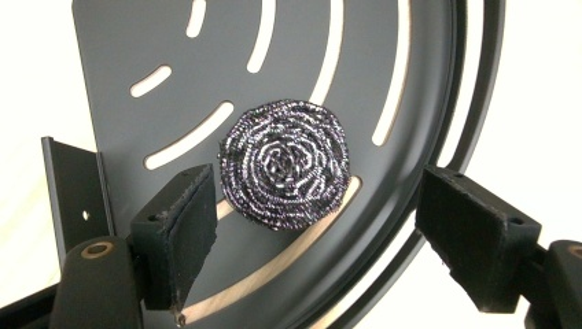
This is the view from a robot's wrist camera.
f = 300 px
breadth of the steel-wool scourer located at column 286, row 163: 53 millimeters
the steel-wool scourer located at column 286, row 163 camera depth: 120 millimeters
